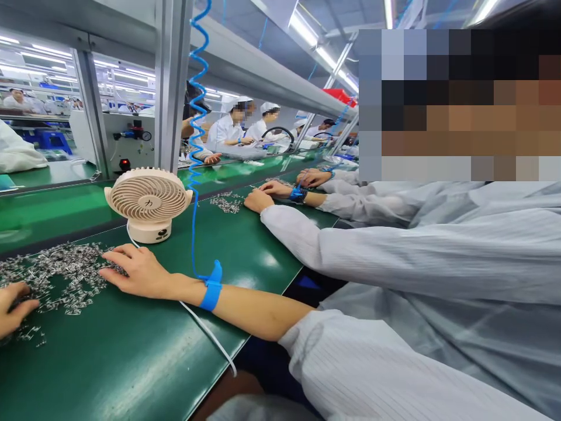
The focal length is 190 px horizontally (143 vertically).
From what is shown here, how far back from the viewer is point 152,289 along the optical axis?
0.204 metres

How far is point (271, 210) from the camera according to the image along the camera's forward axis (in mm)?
536

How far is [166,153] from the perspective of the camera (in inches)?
13.78

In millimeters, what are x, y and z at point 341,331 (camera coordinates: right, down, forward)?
(49, 144, 209)

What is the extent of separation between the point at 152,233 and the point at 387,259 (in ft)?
1.236

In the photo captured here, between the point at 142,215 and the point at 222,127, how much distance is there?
1860 millimetres

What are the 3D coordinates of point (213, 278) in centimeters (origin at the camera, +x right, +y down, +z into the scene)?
(-8.9, 13.3, 26.1)

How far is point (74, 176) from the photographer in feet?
1.846

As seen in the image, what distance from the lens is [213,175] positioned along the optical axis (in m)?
1.057

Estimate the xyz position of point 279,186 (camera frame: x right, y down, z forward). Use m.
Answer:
(-0.008, -0.112, 0.729)

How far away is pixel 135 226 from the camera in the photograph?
0.292 m

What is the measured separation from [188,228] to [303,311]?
0.293 m

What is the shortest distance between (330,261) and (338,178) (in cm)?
77.3

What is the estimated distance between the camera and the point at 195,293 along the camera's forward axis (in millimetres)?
232

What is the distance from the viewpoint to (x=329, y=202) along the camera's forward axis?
2.538ft

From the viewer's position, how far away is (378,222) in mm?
853

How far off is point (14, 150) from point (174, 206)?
83.3 cm
